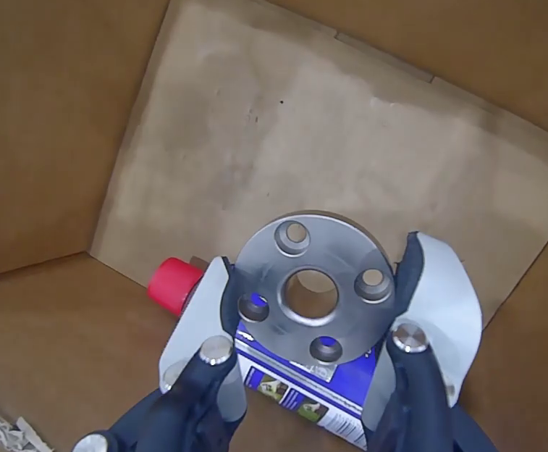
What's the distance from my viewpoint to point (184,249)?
Estimated at 26.4 centimetres.
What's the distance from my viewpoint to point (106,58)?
Estimated at 22.1 centimetres.
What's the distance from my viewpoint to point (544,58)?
Estimated at 13.0 centimetres.
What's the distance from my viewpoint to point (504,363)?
Estimated at 17.3 centimetres.
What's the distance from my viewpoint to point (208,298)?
Estimated at 10.5 centimetres.
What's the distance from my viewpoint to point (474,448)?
Estimated at 6.8 centimetres.
